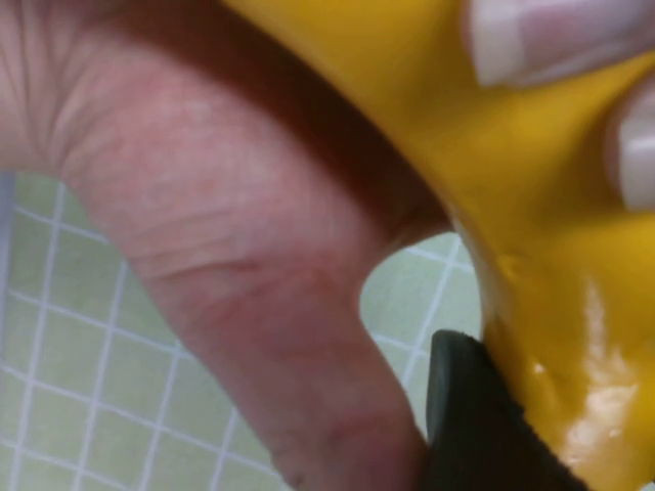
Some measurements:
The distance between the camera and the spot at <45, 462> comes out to 0.378 m.
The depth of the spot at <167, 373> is 0.340 m.
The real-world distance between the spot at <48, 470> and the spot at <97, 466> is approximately 0.035 m.
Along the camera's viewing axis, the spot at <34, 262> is 0.339 m out.
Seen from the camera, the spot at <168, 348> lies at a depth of 0.336 m.
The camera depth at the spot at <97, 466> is 0.369 m.
